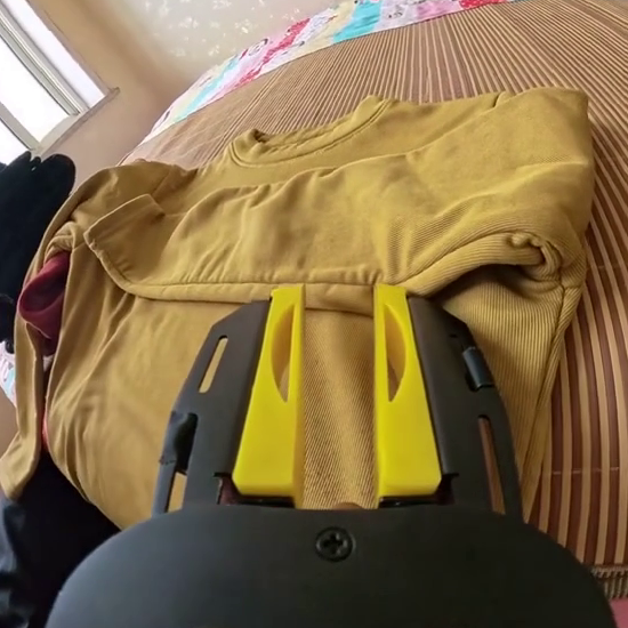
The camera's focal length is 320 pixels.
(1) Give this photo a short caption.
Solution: Gripper over a mustard-yellow sweatshirt
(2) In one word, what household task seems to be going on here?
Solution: Folding
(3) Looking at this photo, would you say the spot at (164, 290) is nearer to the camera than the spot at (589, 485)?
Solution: No.
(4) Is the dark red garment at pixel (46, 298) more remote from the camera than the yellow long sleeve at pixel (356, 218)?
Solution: Yes.
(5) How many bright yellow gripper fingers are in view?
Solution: Two fingers
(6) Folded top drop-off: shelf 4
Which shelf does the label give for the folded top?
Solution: Shelf 4
